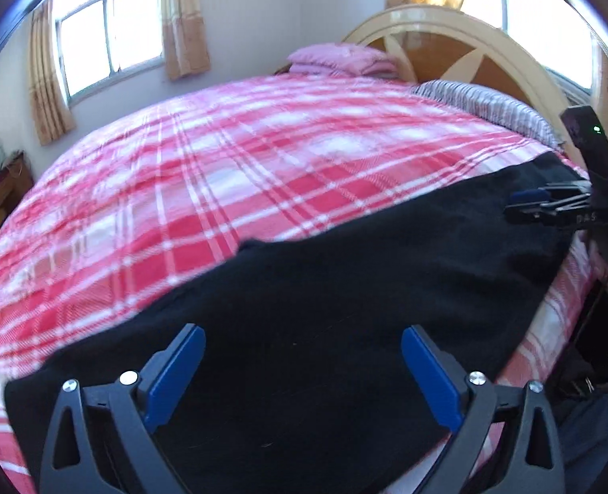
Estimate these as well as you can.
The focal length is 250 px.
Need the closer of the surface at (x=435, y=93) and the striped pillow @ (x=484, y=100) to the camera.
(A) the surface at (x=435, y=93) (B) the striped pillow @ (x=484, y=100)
B
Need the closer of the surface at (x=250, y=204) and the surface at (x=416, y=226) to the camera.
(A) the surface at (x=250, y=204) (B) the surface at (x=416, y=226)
B
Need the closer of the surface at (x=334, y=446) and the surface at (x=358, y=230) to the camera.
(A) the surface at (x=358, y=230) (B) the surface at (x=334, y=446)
B
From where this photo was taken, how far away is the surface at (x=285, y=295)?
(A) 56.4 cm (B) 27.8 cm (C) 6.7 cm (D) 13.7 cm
D
